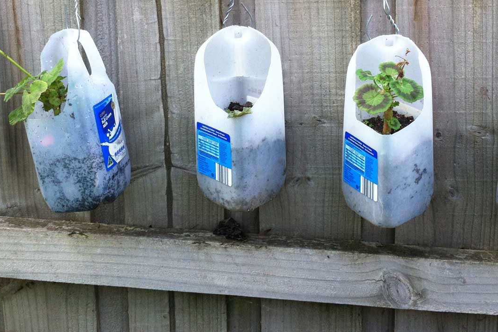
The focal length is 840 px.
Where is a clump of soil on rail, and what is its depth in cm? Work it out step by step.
Position in the image: (230, 230)
Edge pixels: (216, 225), (247, 237)
Span in pixels = √((247 - 216)² + (237 - 225)²) = 33 px
Real span ≈ 4.8 cm
Depth = focal length · real span / span in pixels = 840 · 4.8 / 33 = 122.2 cm
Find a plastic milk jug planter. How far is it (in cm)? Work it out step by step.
Position in the image: (392, 155)
Edge pixels: (387, 226), (390, 36)
Span in pixels = √((390 - 387)² + (226 - 36)²) = 190 px
Real span ≈ 24.3 cm
Depth = focal length · real span / span in pixels = 840 · 24.3 / 190 = 107.4 cm
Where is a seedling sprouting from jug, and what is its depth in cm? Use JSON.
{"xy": [27, 87], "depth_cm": 106.1}
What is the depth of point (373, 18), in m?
1.171
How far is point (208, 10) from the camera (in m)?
1.191
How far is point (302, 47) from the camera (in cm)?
118.4
